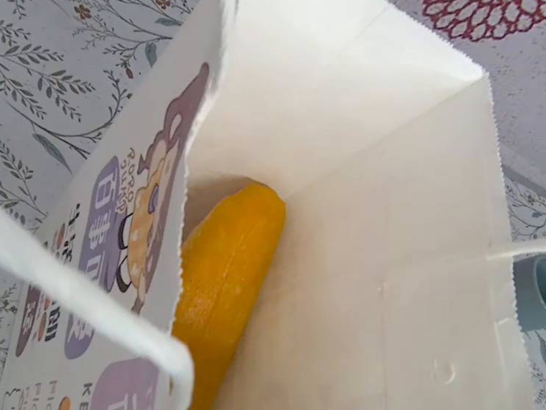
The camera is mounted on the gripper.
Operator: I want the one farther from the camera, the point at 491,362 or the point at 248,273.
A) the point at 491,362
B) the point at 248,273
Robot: B
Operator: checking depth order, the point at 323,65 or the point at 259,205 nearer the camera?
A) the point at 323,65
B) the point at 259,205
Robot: A
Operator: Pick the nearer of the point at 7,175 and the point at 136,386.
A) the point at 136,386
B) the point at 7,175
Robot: A
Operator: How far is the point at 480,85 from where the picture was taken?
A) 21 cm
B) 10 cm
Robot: A
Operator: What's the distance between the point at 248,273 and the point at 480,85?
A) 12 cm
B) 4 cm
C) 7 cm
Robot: A
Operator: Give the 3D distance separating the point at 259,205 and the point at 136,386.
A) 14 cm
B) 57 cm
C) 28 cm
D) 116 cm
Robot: A
